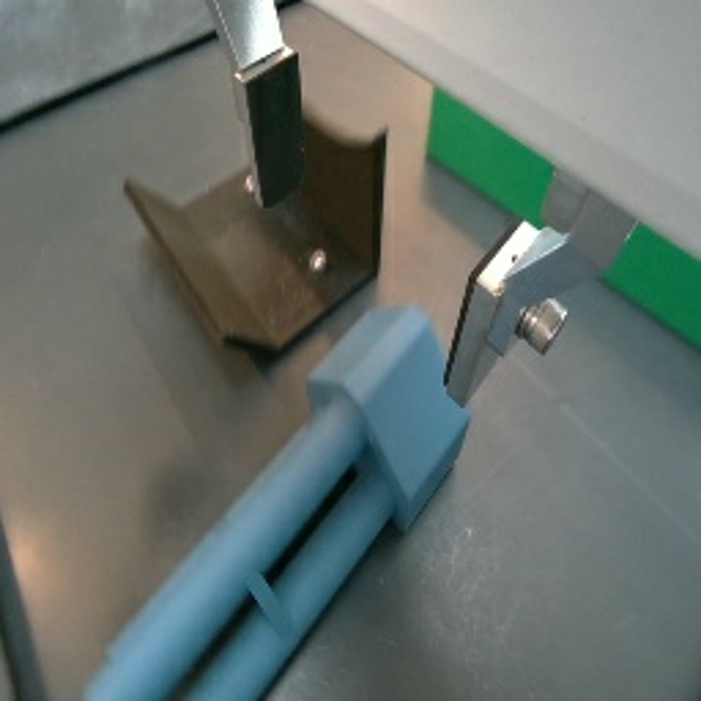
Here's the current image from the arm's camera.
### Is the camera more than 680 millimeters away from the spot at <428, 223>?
no

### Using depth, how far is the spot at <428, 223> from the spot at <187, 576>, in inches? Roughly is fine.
9 inches

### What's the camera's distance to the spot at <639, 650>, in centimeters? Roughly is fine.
17 centimeters

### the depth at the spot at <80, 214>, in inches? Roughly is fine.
12 inches

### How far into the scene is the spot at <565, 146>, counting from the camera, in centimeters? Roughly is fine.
7 centimeters

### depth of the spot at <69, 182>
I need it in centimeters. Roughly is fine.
32 centimeters

